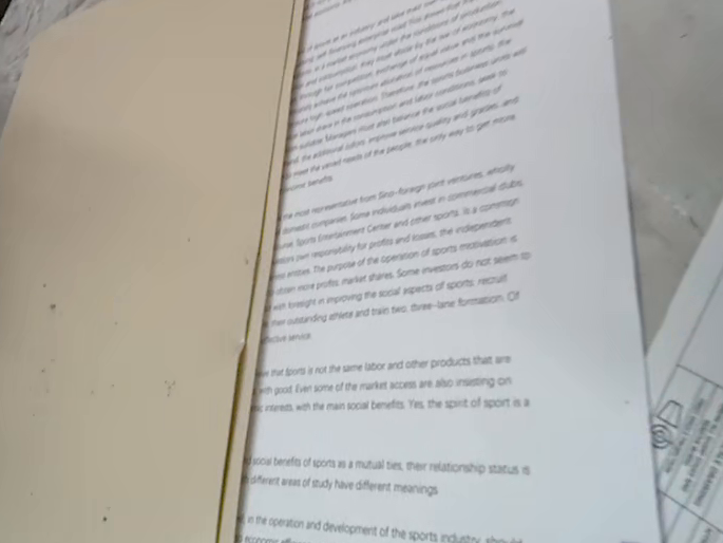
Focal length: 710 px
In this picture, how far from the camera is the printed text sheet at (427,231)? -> About 26.6 cm.
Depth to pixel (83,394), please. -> About 34.9 cm.
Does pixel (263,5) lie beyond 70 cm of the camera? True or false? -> False.
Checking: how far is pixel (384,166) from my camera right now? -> About 28.7 cm.
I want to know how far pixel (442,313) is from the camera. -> About 25.1 cm.
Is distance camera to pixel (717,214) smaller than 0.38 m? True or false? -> True.
